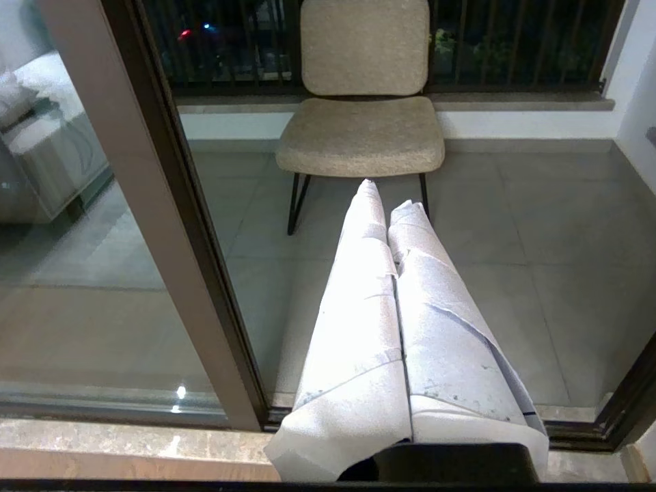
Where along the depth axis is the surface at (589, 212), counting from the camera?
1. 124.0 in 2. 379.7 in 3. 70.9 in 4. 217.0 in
3
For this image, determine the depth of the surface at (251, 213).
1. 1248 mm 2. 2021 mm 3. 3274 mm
2
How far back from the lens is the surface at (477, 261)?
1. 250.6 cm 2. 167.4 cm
2
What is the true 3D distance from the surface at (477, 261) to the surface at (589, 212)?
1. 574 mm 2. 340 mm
1
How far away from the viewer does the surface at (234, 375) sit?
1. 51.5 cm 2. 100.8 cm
2
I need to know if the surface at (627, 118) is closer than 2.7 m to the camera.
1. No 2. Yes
2
